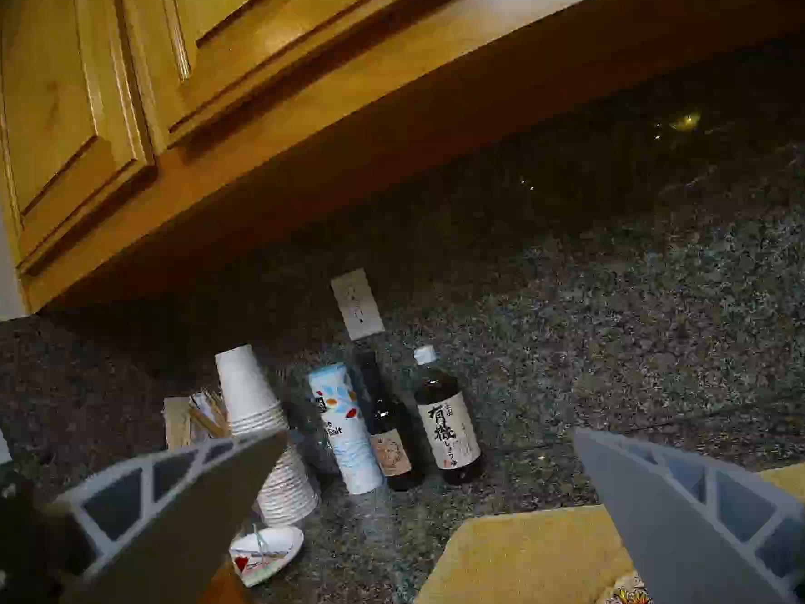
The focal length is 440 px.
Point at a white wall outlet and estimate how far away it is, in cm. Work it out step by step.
Pixel: (349, 287)
Endpoints: (345, 273), (368, 335)
Size in pixels = √((368 - 345)² + (335 - 273)²) = 66 px
Actual size ≈ 11.1 cm
Distance from the camera = focal length · actual size / size in pixels = 440 · 11.1 / 66 = 74.0 cm
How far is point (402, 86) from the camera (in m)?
0.367
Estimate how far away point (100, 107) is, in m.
0.475
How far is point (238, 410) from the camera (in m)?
0.669
